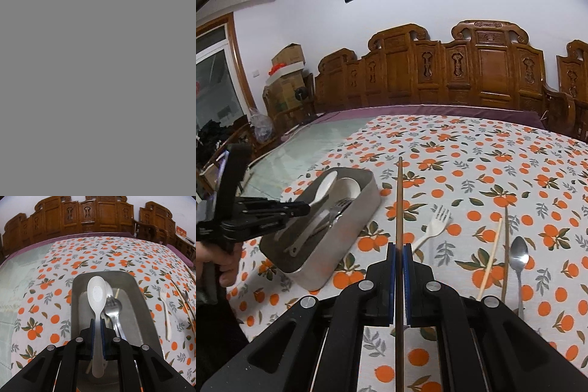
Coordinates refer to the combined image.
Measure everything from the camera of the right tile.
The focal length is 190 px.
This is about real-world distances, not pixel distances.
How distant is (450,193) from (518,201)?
0.120 metres

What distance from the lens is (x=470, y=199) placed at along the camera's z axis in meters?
0.284

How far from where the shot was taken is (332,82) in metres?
1.560

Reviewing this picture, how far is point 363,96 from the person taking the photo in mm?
1463

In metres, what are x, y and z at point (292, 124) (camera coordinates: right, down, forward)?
(-1.036, -0.753, 1.640)

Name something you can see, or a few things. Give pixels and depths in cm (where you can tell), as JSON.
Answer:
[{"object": "tray", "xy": [351, 239], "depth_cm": 26.3}, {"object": "orange-print cloth", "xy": [520, 181], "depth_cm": 28.8}, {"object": "white fork", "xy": [434, 224], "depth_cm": 26.2}, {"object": "metal spoon", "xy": [518, 255], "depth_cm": 18.1}, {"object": "dark brown chopstick", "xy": [400, 204]}, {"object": "light chopstick", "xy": [491, 259], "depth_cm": 19.6}]

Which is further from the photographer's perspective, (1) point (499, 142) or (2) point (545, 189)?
(1) point (499, 142)

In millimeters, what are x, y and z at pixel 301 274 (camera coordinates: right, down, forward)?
(-110, 94, 190)

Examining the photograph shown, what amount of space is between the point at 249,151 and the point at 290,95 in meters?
1.994

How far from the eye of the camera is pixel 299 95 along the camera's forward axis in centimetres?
150.0

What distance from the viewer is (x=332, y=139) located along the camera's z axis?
65.7 centimetres

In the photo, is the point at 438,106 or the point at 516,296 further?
the point at 438,106

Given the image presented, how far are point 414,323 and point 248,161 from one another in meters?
0.204

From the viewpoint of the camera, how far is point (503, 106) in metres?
0.926

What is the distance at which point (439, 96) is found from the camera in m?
1.135

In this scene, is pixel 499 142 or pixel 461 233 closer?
pixel 461 233

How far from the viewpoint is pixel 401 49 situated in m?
1.086

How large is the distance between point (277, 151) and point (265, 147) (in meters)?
1.065
